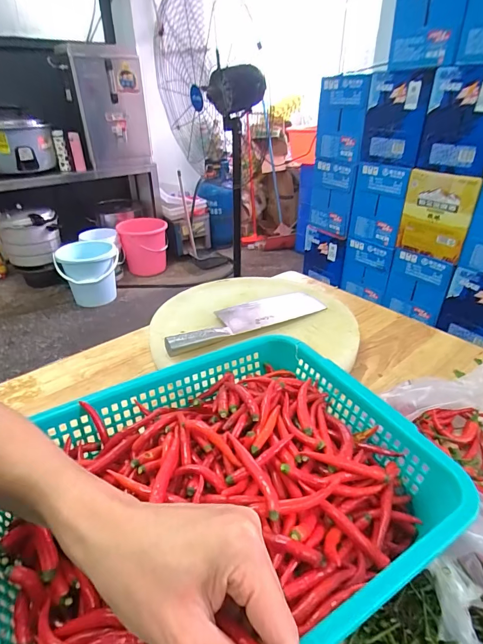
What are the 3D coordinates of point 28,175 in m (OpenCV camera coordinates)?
(-1.292, -0.889, 2.260)

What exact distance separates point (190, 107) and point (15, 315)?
5.397 feet

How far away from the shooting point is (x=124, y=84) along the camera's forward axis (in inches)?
90.85

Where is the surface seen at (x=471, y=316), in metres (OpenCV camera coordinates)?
(0.786, -0.020, 1.273)

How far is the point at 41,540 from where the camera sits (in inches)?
11.55

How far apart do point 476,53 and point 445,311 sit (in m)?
0.774

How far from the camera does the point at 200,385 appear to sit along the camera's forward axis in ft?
1.545

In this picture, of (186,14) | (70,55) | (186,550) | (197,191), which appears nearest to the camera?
(186,550)

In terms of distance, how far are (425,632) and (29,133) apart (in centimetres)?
259.0

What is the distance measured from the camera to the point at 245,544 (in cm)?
19.9

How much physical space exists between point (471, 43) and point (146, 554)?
1.382 metres

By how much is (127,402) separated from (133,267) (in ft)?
8.040

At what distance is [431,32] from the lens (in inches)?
43.11

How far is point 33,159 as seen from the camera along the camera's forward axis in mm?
2219

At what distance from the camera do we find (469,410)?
51.1 centimetres

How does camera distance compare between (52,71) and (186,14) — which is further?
(52,71)

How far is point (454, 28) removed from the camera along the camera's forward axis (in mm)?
1058

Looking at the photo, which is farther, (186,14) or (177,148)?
(177,148)

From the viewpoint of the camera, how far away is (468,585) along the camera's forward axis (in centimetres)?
29.2

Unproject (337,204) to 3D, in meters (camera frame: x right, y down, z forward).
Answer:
(0.409, -0.500, 1.581)

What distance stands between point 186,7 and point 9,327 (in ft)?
5.838

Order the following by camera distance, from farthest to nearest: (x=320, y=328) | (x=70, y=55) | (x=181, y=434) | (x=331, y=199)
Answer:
(x=70, y=55) → (x=331, y=199) → (x=320, y=328) → (x=181, y=434)
